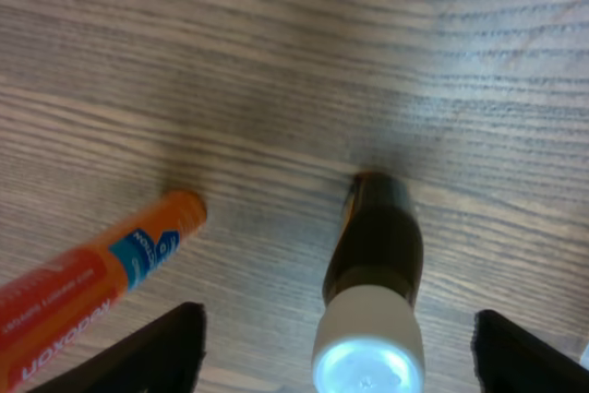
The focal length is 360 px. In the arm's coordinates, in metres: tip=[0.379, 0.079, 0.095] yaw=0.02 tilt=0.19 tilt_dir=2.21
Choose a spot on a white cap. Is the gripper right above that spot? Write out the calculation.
White cap: at (367, 349)
Going straight down, the gripper lands at: (334, 322)
Offset right in the picture ≈ 0.009 m
Offset up in the picture ≈ 0.002 m
Picture right, in the arm's axes = (cos(yaw), sin(yaw)) = (cos(0.02), sin(0.02)) = (1.000, 0.020)
Picture up, in the arm's axes = (-sin(yaw), cos(yaw)) = (-0.020, 1.000)
Move = offset right * picture right + offset up * picture up = 0.009 * (1.000, 0.020) + 0.002 * (-0.020, 1.000) = (0.009, 0.002) m
New position = tip + move = (0.379, 0.079) + (0.009, 0.002) = (0.388, 0.081) m
Length of the move = sqrt(0.009^2 + 0.002^2) = 0.009 m
Lined up (within 0.02 m)? 0.009 < 0.02, so yes
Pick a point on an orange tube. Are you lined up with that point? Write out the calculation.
Orange tube: at (45, 307)
Going straight down, the gripper lands at: (334, 322)
Offset right in the picture ≈ -0.090 m
Offset up in the picture ≈ -0.004 m
Picture right, in the arm's axes = (cos(yaw), sin(yaw)) = (cos(0.02), sin(0.02)) = (1.000, 0.020)
Picture up, in the arm's axes = (-sin(yaw), cos(yaw)) = (-0.020, 1.000)
Move = offset right * picture right + offset up * picture up = -0.090 * (1.000, 0.020) + (-0.004) * (-0.020, 1.000) = (-0.090, -0.006) m
New position = tip + move = (0.379, 0.079) + (-0.090, -0.006) = (0.289, 0.073) m
Length of the move = sqrt((-0.090)^2 + (-0.006)^2) = 0.090 m
Lined up (within 0.02 m)? 0.090 >= 0.02, so no
